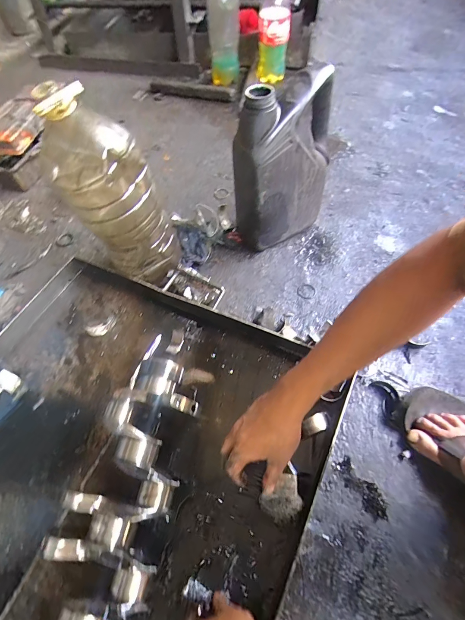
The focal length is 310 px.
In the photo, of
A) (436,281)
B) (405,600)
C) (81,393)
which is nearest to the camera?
(436,281)

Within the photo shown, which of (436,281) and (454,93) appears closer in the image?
(436,281)

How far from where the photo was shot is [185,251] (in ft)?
2.543

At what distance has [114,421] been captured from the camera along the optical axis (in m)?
0.491

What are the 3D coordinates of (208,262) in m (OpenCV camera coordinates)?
(-0.061, -0.120, 0.789)

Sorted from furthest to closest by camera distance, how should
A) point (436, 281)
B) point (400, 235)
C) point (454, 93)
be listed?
1. point (454, 93)
2. point (400, 235)
3. point (436, 281)

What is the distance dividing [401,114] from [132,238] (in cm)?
103.4

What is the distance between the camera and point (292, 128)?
56.3cm

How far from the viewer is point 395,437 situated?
556mm

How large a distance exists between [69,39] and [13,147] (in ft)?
2.729

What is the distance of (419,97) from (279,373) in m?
1.130

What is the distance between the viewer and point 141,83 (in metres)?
1.323

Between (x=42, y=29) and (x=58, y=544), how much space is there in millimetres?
1912

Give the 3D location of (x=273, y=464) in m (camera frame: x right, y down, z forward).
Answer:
(0.050, 0.188, 0.381)

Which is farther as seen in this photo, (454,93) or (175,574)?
(454,93)

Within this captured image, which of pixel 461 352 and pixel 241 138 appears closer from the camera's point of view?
pixel 241 138

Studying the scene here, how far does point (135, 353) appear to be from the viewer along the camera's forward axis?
66.0 centimetres

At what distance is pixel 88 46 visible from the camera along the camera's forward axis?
4.396ft

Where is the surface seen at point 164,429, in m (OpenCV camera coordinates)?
(-0.128, 0.224, 0.588)

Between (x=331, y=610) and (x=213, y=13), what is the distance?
1629 mm

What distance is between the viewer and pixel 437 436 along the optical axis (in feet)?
1.722

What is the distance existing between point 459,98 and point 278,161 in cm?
88.0

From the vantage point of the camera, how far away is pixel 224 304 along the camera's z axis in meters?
0.714
